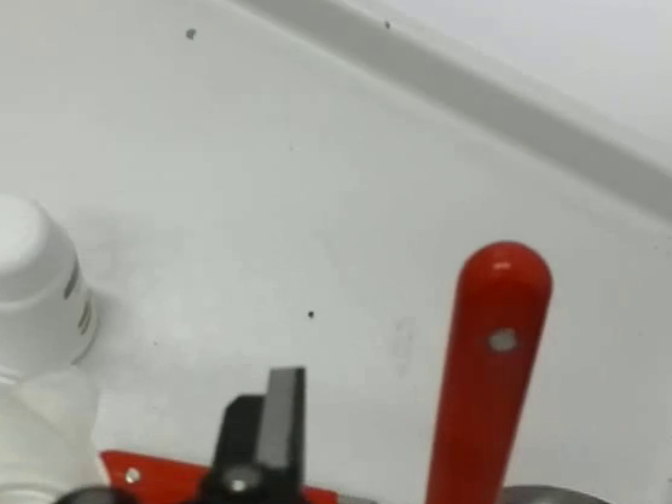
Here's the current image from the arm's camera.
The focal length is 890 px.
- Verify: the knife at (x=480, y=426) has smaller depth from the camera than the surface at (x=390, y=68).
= Yes.
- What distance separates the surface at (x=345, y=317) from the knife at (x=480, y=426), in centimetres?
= 17.4
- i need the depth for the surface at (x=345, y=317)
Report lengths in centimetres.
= 34.5
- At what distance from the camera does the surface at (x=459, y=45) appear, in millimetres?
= 384
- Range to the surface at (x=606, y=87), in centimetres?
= 42.0
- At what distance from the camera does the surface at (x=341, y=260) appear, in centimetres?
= 35.6
